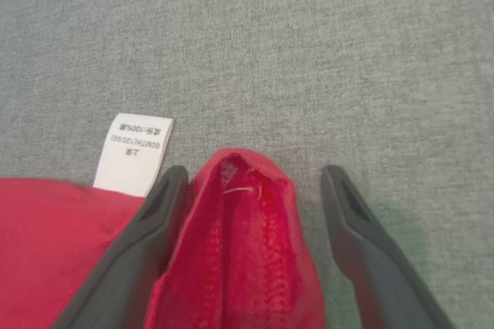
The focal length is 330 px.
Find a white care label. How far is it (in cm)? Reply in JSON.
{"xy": [134, 154], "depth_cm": 12.1}
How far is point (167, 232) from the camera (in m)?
0.082
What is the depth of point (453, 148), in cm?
9.2
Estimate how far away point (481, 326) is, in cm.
8.0
